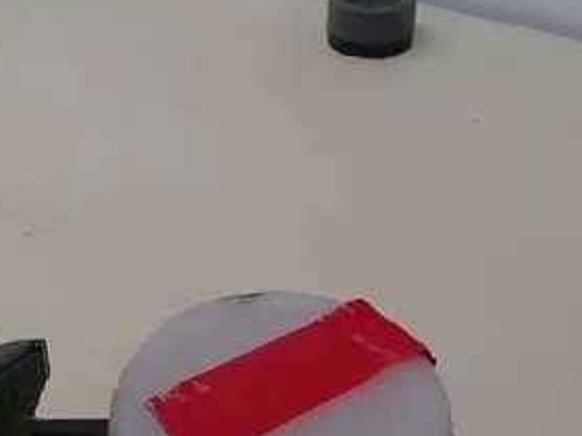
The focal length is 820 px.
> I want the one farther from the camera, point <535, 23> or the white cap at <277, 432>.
Point <535, 23>.
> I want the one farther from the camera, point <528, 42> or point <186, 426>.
Point <528, 42>.
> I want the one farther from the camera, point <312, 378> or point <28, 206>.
Point <28, 206>.
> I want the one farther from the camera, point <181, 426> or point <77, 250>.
Point <77, 250>.
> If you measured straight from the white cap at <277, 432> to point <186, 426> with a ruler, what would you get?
Approximately 1.0cm.
